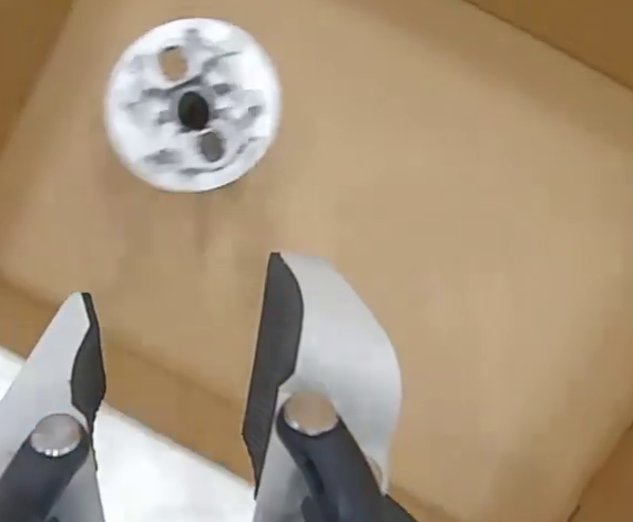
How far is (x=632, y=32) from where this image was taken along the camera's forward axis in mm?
216

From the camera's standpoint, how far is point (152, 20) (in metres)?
0.23

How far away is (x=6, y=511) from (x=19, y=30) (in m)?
0.19

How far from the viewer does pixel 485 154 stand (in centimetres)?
24.9

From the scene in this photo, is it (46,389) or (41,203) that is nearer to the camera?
(46,389)

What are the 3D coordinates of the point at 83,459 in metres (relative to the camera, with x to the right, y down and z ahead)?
(-0.036, 0.032, 0.077)

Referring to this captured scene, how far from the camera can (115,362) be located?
0.21 meters

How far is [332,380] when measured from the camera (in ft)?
0.31

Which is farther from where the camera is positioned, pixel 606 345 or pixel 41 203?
pixel 606 345

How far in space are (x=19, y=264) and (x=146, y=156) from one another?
9.4cm

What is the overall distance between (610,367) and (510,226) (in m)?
0.07

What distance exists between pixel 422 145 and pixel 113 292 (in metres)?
0.15

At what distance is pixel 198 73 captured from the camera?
7.01 inches

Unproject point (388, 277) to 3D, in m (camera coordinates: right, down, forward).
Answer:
(0.029, 0.010, 0.245)

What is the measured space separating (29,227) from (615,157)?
259 mm

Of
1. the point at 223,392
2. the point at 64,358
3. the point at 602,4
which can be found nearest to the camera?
the point at 64,358

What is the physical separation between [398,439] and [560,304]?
0.301ft

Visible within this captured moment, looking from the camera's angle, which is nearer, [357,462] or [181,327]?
[357,462]

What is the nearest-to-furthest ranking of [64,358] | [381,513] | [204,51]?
[381,513]
[64,358]
[204,51]

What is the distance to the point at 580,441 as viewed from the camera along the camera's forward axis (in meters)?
0.26

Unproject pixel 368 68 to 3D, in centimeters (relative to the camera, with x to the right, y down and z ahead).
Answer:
(2.1, -8.1, 24.0)

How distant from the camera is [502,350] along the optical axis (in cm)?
25.3

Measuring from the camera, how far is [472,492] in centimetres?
25.4
